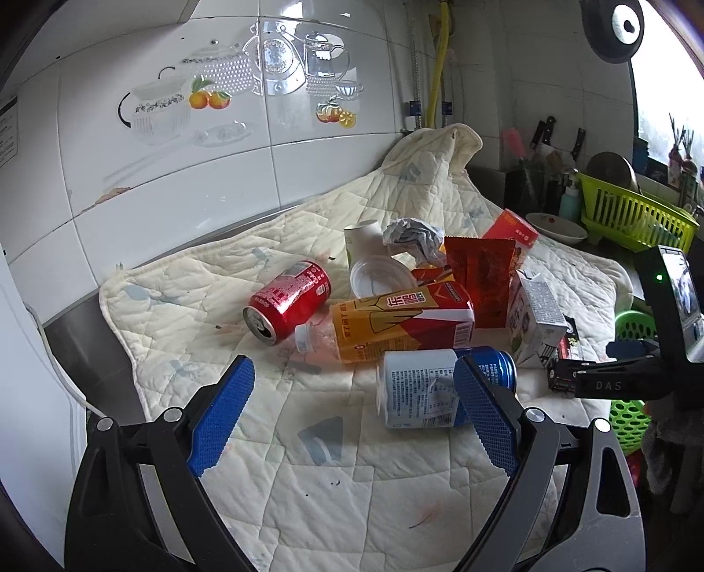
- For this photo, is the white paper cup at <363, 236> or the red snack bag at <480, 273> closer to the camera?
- The red snack bag
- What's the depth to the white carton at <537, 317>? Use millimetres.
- 217 mm
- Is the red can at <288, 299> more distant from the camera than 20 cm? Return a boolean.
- True
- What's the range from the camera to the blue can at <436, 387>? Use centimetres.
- 18.3 cm
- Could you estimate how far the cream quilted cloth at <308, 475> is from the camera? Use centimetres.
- 17.5 cm
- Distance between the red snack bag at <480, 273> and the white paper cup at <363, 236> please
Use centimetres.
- 16.5 cm
